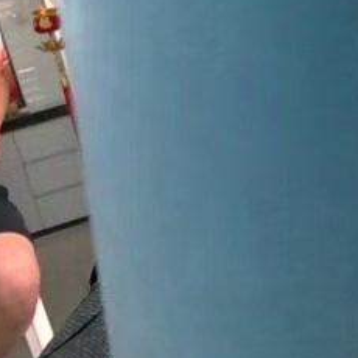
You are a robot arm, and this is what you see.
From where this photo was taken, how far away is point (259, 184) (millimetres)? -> 51 mm.
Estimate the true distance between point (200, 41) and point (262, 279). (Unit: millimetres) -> 21 mm.
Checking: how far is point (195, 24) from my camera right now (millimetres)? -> 49 mm.
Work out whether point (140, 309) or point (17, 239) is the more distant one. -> Point (17, 239).
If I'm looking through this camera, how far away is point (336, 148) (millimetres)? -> 48 mm.
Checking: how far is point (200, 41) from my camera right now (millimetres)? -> 49 mm.
